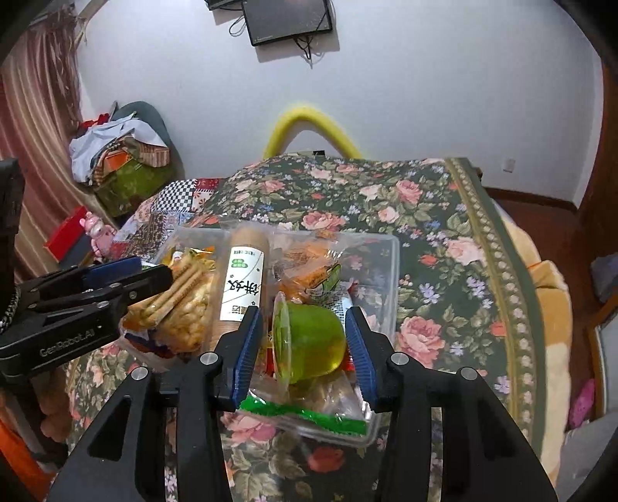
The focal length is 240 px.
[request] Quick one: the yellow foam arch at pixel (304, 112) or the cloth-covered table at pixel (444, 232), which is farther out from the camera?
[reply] yellow foam arch
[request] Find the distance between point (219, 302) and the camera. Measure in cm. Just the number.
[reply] 14.7
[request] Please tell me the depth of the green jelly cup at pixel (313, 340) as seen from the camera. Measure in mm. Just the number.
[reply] 123
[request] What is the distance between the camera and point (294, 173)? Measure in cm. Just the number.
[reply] 51.9
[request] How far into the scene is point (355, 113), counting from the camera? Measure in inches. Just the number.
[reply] 41.7
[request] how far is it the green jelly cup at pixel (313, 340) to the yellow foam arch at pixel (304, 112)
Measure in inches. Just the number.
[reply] 49.4
